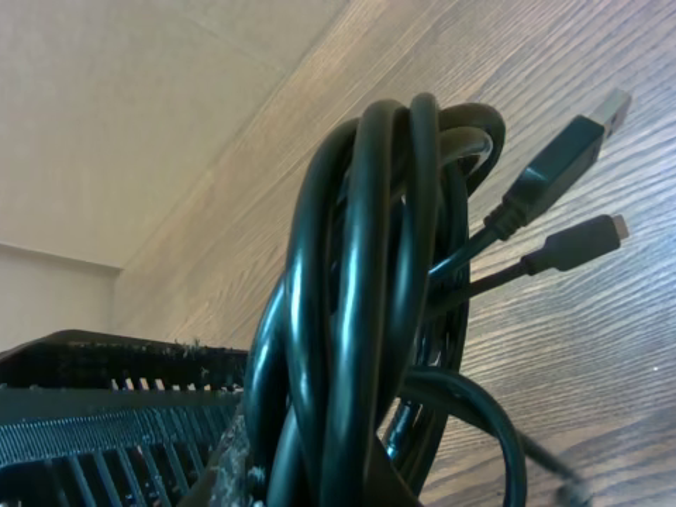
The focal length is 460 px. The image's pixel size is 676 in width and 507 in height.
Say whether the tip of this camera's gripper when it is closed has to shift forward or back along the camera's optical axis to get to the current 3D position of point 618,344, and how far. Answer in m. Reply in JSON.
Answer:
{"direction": "forward", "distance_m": 0.191}

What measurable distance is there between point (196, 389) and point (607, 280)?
0.268 m

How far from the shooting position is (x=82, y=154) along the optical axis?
29.08 inches

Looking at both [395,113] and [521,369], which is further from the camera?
[521,369]

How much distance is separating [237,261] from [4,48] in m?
0.407

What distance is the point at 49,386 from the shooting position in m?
0.137

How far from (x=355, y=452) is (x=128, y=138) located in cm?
77.7

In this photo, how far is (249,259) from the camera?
633mm

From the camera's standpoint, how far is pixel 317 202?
79mm

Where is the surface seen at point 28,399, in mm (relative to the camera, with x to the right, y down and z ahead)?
(-68, 32, 97)

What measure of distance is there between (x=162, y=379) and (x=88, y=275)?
1.069 meters

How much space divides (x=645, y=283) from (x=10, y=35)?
721mm

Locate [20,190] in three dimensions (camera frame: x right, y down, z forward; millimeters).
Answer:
(-574, -113, 795)

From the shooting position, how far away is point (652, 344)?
10.78 inches

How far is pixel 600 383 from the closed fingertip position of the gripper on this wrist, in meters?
0.261

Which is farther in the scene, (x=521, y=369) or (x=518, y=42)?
(x=518, y=42)

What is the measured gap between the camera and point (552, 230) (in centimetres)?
33.1

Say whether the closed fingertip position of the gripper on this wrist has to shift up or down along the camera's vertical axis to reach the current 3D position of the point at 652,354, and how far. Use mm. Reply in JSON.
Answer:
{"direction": "down", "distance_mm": 24}

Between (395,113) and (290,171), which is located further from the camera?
(290,171)

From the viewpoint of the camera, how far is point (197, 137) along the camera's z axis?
74.6cm

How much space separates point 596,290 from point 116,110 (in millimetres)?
670

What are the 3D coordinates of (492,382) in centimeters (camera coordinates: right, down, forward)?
(11.3, 9.5, 34.1)

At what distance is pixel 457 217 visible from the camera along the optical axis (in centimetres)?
12.4

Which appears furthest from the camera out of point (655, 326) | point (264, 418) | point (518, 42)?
point (518, 42)

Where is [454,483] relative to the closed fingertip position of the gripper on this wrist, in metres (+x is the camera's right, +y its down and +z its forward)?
(0.091, 0.139, 0.251)

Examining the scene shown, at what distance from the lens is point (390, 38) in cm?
50.6

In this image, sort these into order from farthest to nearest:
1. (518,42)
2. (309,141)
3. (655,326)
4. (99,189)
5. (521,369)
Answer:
(99,189) > (309,141) > (518,42) > (521,369) > (655,326)
